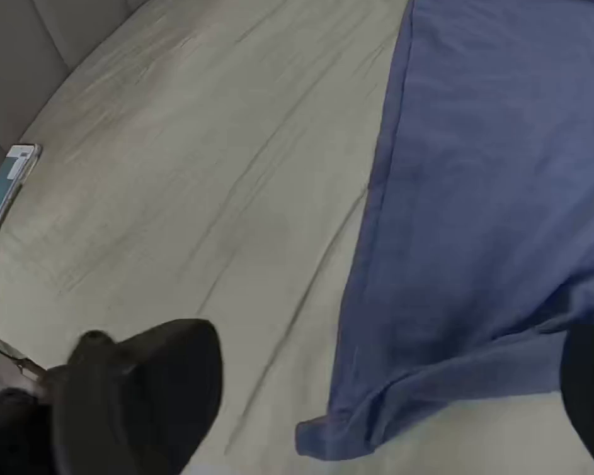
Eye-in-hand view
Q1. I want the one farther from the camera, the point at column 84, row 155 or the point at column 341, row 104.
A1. The point at column 84, row 155.

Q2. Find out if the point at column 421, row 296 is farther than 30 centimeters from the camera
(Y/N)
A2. N

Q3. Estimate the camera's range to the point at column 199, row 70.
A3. Around 34.0 centimeters.

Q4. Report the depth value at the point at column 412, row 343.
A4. I'd say 16.8 centimeters.

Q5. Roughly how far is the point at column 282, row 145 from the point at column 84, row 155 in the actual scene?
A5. 21.5 centimeters or so.

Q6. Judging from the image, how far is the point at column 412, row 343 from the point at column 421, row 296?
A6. That's roughly 2.6 centimeters.

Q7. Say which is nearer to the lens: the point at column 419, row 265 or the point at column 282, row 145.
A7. the point at column 419, row 265

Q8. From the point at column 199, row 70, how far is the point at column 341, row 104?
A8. Around 17.3 centimeters.

